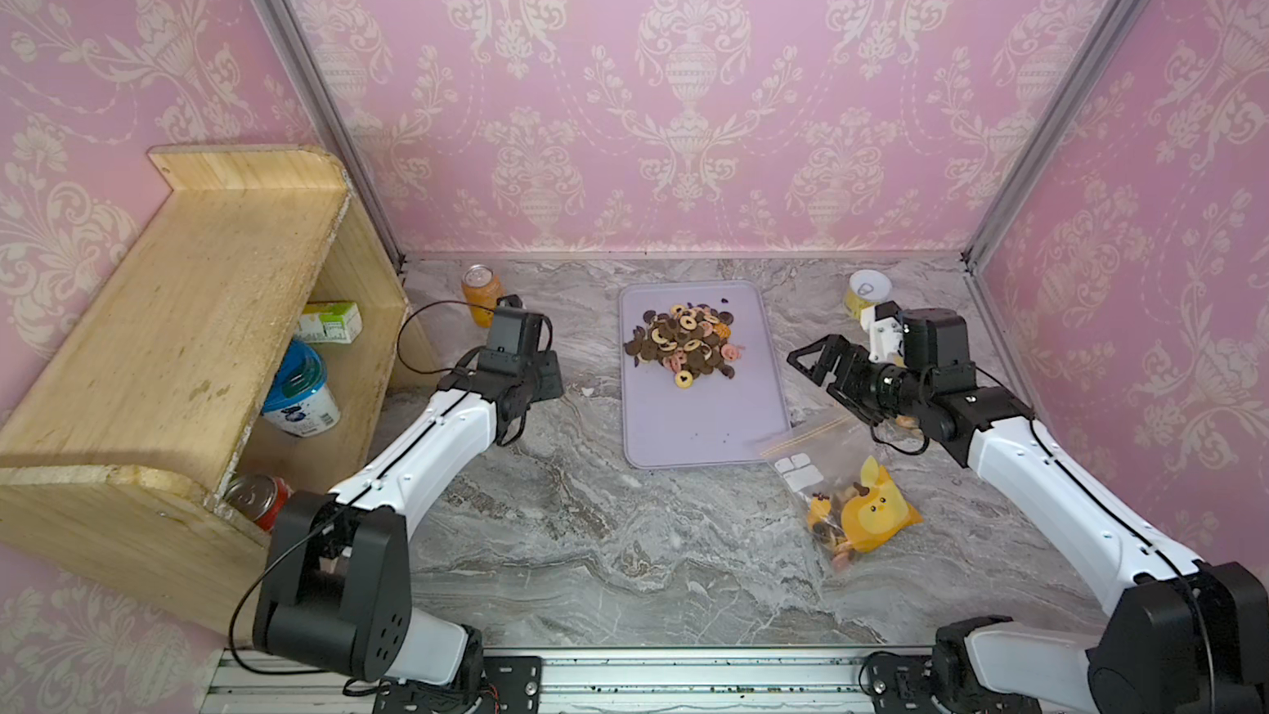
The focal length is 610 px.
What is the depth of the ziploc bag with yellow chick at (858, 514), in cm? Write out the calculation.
Actual size ~ 14.7 cm
Opposite edges: (815, 542), (900, 486)
Size in the image = sqrt((900 - 815)**2 + (542 - 486)**2) = 102 px
Depth = focal length * actual size / size in the image = 610 * 14.7 / 102 = 87.9 cm
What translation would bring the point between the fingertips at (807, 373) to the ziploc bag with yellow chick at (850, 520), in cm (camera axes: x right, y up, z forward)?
5.9, -20.3, -0.2
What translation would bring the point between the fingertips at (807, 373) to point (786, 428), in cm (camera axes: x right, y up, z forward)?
-0.1, -10.0, 13.1
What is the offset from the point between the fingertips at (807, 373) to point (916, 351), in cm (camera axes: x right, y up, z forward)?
7.5, 4.1, -17.4
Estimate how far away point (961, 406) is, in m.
0.60
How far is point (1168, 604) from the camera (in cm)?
40.7
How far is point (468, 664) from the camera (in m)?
0.67
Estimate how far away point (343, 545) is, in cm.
47.8
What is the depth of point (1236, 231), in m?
0.72
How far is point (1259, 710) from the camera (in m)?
0.41
